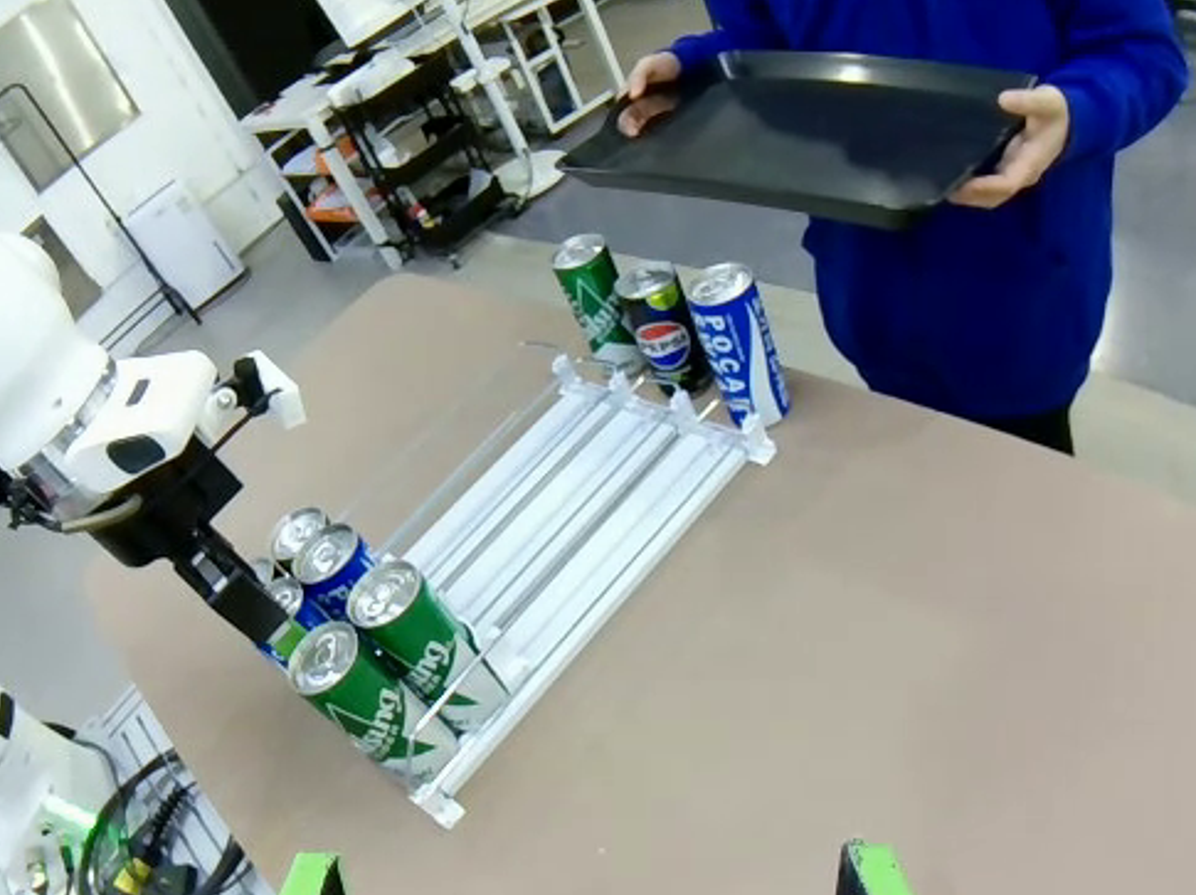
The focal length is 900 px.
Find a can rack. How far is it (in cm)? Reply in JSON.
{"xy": [548, 526], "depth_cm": 72.1}
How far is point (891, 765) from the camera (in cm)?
50.5
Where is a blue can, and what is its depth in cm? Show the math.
Position in the image: (334, 560)
Opposite edges: (310, 598), (364, 544)
Apparent span = √((364 - 310)² + (598 - 544)²) = 76 px
Real span ≈ 5.1 cm
Depth = focal length × real span / apparent span = 900 × 5.1 / 76 = 60.4 cm
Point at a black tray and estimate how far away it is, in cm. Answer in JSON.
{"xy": [839, 136], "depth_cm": 60.5}
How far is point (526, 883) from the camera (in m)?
0.541
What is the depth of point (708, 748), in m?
0.556
